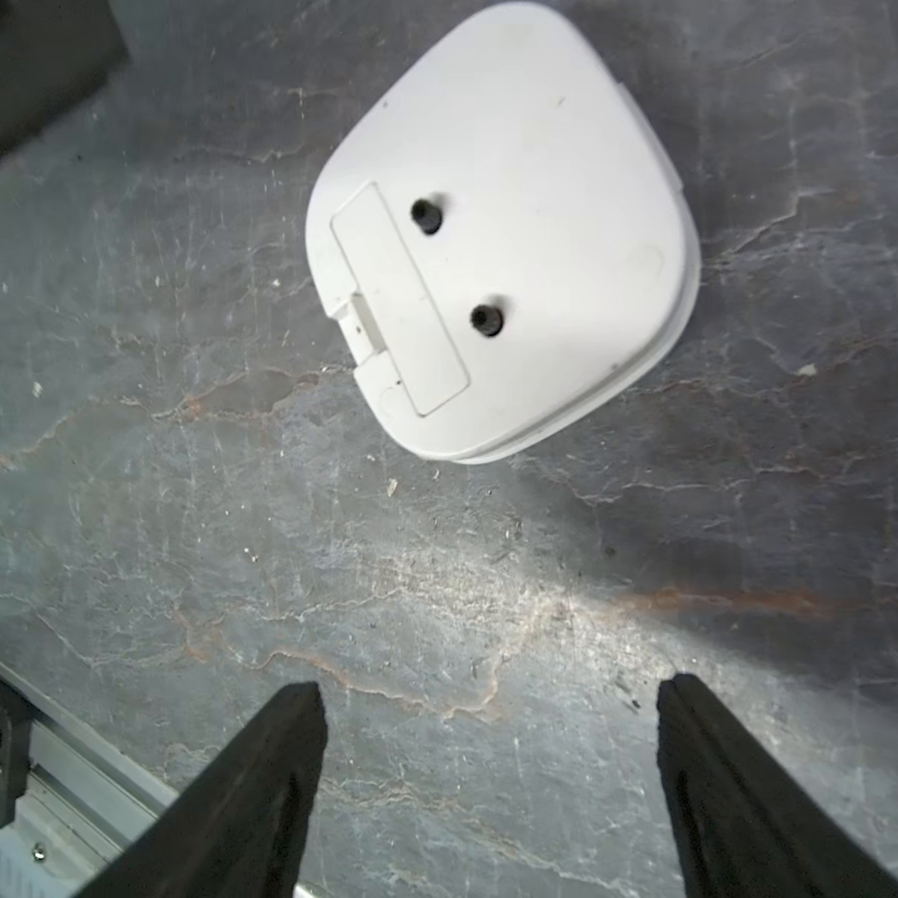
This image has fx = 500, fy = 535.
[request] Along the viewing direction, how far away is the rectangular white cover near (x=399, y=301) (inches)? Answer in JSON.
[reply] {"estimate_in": 5.3}
